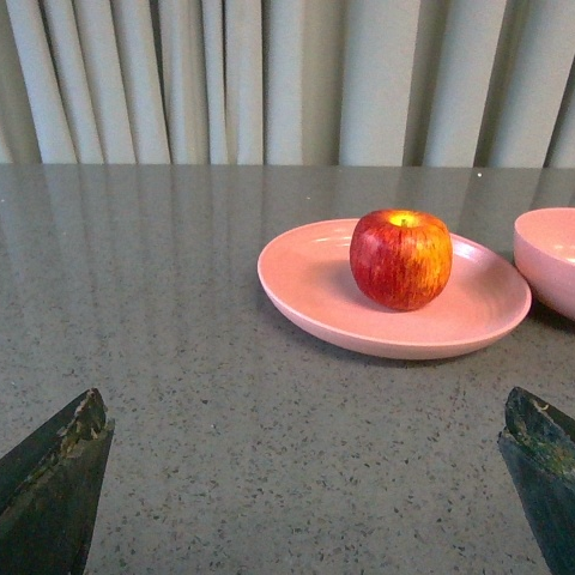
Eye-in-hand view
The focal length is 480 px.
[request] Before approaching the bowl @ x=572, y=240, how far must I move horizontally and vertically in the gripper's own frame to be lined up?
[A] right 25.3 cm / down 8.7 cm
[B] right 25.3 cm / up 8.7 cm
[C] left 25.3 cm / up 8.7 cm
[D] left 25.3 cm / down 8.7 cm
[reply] A
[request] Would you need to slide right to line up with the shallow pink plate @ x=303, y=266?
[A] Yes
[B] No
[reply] A
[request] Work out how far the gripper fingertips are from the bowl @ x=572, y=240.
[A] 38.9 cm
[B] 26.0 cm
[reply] A
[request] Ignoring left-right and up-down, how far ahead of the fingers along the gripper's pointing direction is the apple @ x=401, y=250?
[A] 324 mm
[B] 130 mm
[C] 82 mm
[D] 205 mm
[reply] D
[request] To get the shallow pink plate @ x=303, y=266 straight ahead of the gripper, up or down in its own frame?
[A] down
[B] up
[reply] A
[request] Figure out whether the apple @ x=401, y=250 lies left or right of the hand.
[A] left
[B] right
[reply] B
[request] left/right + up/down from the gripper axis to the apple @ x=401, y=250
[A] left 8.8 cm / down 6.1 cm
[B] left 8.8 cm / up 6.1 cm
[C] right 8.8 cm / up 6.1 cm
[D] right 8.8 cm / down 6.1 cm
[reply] D
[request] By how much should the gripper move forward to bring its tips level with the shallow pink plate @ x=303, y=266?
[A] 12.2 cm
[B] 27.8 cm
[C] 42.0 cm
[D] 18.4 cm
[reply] B
